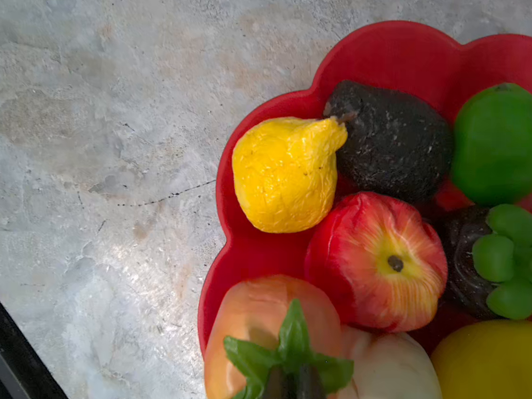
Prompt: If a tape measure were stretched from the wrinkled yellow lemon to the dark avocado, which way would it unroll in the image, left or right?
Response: right

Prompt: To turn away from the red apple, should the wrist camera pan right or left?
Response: left

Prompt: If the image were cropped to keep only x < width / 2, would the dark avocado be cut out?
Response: yes

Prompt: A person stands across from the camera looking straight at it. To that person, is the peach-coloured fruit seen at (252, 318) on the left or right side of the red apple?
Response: right

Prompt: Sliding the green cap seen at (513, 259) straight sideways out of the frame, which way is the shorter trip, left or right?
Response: right

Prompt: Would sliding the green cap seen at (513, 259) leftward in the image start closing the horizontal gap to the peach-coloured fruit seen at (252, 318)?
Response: yes

